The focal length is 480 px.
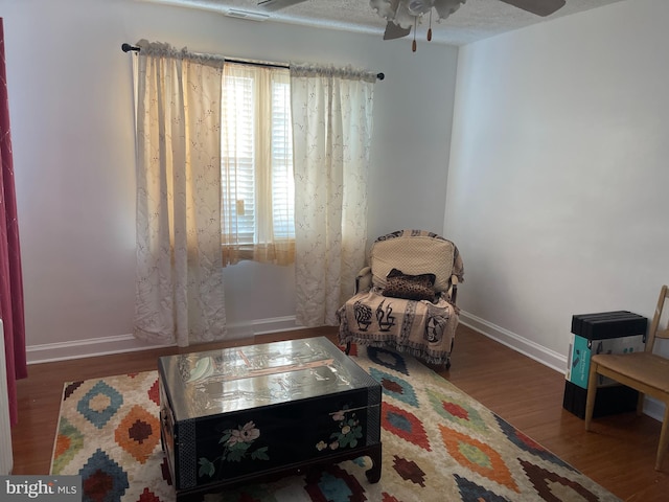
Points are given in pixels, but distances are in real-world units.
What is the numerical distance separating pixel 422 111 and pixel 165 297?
8.81ft

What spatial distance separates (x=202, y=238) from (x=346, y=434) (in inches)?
78.8

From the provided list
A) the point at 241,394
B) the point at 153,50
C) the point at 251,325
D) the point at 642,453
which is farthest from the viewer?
the point at 251,325

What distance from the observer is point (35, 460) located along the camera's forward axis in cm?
228

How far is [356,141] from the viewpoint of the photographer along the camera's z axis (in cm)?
399

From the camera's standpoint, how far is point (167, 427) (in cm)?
205

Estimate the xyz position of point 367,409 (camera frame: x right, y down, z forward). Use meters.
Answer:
(0.14, 0.69, 2.11)

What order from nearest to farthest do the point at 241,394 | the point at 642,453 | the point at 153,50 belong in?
the point at 241,394, the point at 642,453, the point at 153,50

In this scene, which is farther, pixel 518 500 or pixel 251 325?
pixel 251 325

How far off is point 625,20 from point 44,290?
4.16 metres

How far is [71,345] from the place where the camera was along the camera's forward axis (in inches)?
136

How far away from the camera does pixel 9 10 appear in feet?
9.86

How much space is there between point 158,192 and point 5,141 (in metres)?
0.97

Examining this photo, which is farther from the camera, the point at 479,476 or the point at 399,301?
the point at 399,301

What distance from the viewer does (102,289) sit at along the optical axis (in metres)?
3.49

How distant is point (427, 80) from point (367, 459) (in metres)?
3.24

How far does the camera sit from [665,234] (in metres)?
2.80

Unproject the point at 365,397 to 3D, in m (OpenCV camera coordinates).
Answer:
(0.13, 0.64, 2.10)

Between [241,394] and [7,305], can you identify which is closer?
[241,394]

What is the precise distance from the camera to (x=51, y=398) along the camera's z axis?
286 centimetres

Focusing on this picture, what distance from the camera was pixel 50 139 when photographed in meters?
3.20

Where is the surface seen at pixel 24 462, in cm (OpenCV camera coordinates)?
(-145, 99, 226)

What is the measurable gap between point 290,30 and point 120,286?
90.6 inches
